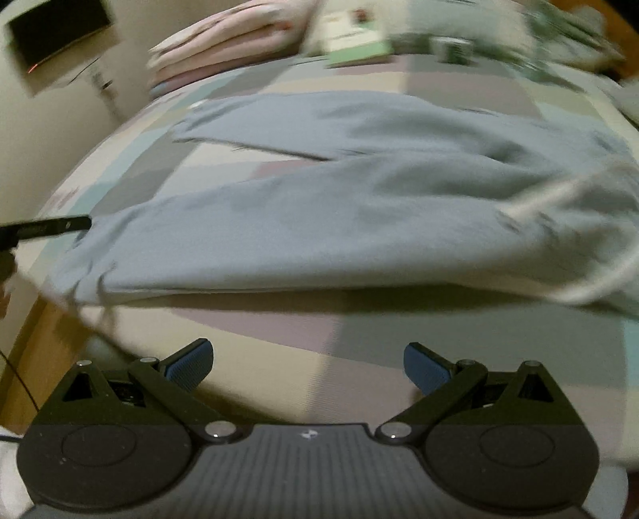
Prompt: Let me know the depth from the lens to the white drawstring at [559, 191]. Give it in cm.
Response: I'd say 15.8 centimetres.

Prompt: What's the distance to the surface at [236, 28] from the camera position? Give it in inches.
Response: 30.9 inches.

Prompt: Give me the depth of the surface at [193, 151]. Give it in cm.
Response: The camera is 48.7 centimetres from the surface at [193, 151].

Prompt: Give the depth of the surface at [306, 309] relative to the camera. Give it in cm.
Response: 23.1 centimetres, roughly.

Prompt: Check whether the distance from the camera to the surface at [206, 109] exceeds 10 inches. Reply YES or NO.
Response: YES

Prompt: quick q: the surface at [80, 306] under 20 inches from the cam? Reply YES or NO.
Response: YES

